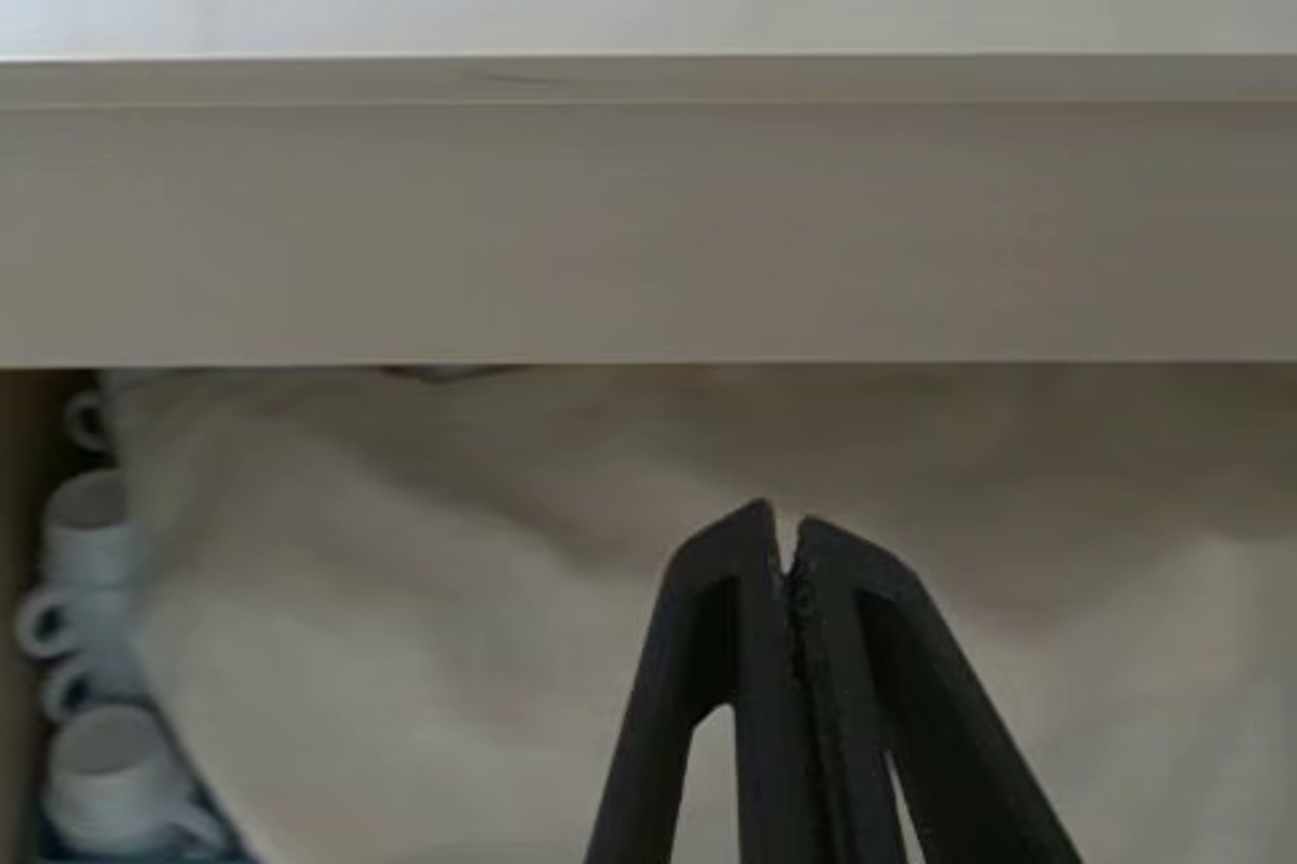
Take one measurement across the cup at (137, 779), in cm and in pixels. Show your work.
Physical size ≈ 7.3 cm
Edges: (135, 706), (140, 856)
Size in the image = √((140 - 135)² + (856 - 706)²) = 150 px
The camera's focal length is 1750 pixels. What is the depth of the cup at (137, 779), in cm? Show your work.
Depth = focal length · physical size / size in the image = 1750 · 7.3 / 150 = 85.2 cm
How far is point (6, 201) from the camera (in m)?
0.509
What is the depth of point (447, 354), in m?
0.547
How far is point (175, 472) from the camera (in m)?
0.823
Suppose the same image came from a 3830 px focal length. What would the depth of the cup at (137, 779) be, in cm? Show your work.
Depth = focal length · physical size / size in the image = 3830 · 7.3 / 150 = 186.4 cm
